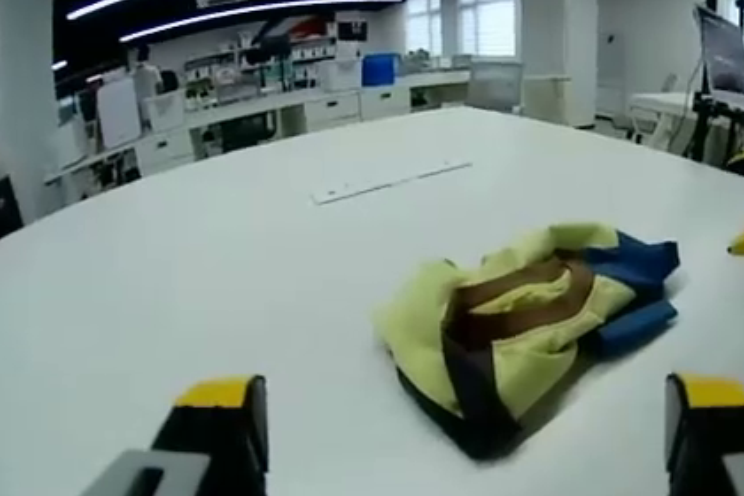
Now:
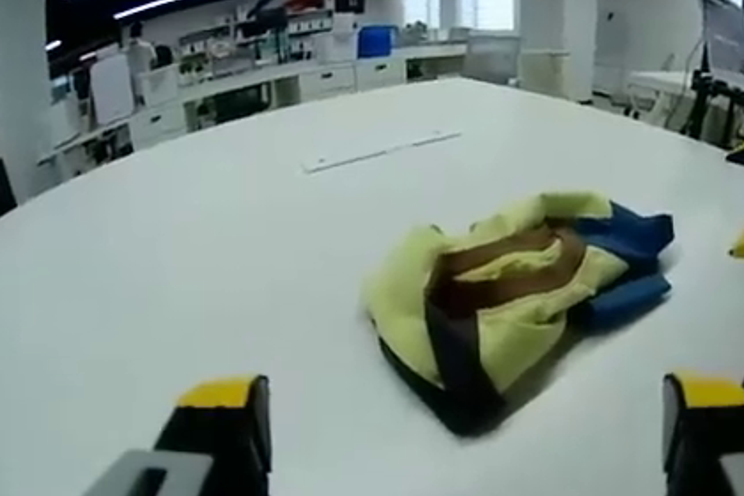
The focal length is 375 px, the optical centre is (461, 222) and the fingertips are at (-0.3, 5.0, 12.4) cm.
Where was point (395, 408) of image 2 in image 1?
[413, 436]
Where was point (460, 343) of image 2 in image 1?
[477, 373]
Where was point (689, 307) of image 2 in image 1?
[696, 330]
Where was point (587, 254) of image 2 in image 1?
[595, 283]
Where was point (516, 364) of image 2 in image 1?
[530, 392]
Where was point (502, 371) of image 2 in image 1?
[517, 399]
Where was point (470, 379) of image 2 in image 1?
[487, 408]
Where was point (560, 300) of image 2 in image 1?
[571, 329]
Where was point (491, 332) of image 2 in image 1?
[506, 362]
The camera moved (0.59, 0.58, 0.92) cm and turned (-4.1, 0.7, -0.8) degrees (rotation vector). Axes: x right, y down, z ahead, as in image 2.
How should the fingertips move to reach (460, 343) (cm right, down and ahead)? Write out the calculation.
Same point in image 1: (477, 373)
Lens distortion: small
With the camera's turn undone = (477, 373) rotated by (4.1, -0.7, 0.8) degrees = (470, 343)
Parallax in x = 470 - 460 = 10 px
Pixels from centre = 470 - 461 = 9 px
Depth = (focal length * move right - pixels from centre * move ahead) / parallax = (375 * 0.59 - 9 * 0.92) / 10 = (221.25 - 8.28) / 10 = 212.97 / 10 = 21.3 cm
Right of the camera ~ -0.1 cm
Down from the camera ~ 7.1 cm
From the fingertips = (right, down, depth) - fingertips = (-0.1, 7.1, 21.3) - (-0.3, 5.0, 12.4) = (0.2, 2.1, 8.9) cm
If I closed now, would that point be between the fingertips? no
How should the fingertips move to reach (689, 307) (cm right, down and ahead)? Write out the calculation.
Same point in image 1: (696, 330)
Lens distortion: too large to triangulate
Depth ~ 28.0 cm
Right of the camera ~ 20.1 cm
Down from the camera ~ 7.4 cm
From the fingertips = (right, down, depth) - fingertips = (20.1, 7.4, 28.0) - (-0.3, 5.0, 12.4) = (20.4, 2.4, 15.6) cm
If I closed now, would that point be between the fingertips? no
